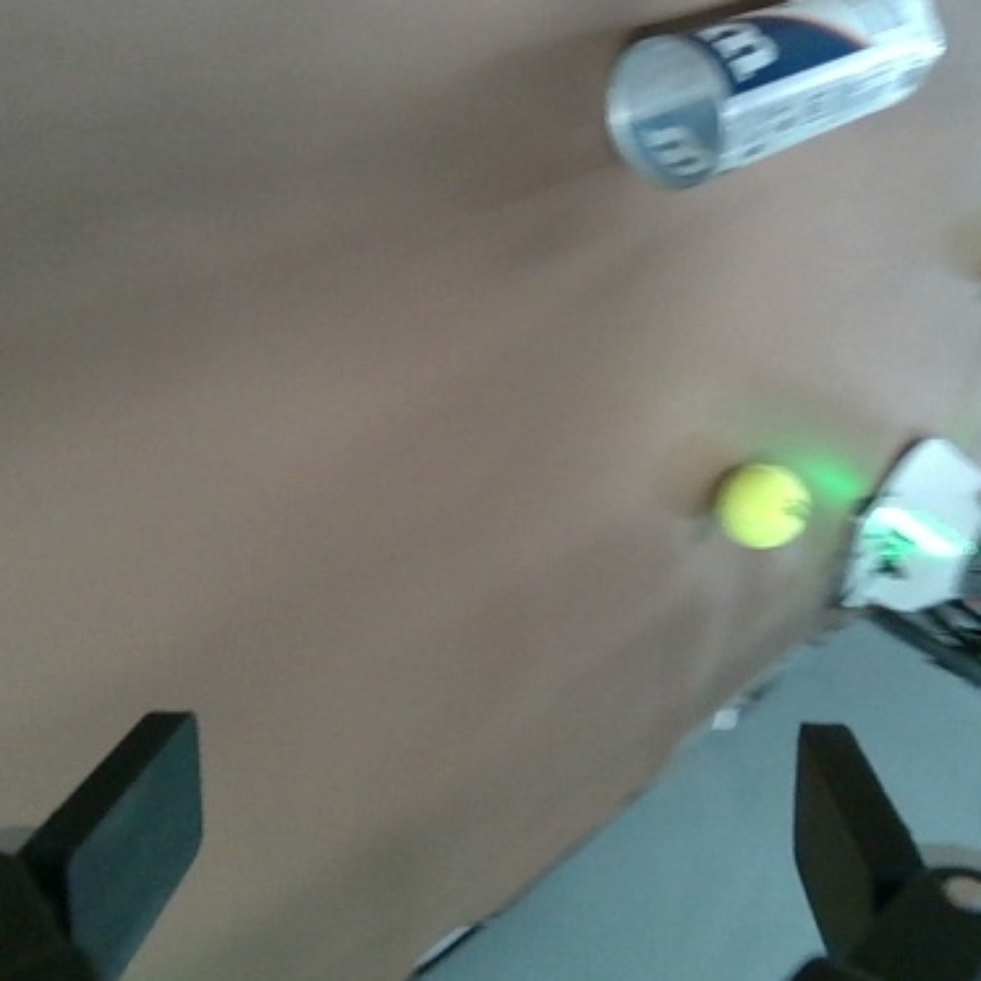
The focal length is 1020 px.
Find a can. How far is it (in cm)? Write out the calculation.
Location: (715, 98)
Edge pixels: (753, 11), (796, 143)
Size in pixels = sqrt((796 - 753)**2 + (143 - 11)**2) = 139 px
True size ~ 7.1 cm
Distance from the camera = focal length * true size / size in pixels = 1020 * 7.1 / 139 = 52.1 cm
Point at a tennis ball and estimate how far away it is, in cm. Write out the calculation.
Location: (759, 508)
Edge pixels: (715, 506), (812, 506)
Size in pixels = 812 - 715 = 97 px
True size ~ 7.8 cm
Distance from the camera = focal length * true size / size in pixels = 1020 * 7.8 / 97 = 82.0 cm
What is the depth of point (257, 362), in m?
0.438
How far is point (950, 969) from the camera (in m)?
0.092
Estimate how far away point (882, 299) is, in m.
0.883
